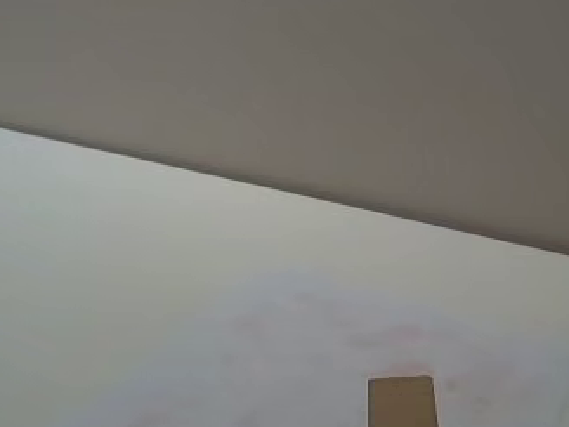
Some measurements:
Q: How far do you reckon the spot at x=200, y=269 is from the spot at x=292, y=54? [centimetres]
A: 16.3 centimetres.
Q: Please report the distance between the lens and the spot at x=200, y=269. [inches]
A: 17.2 inches.
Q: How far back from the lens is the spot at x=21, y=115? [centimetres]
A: 65.5 centimetres.
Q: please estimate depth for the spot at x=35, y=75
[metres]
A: 0.624 metres.
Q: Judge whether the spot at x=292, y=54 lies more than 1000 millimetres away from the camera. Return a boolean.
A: False
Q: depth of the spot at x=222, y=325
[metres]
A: 0.385 metres.
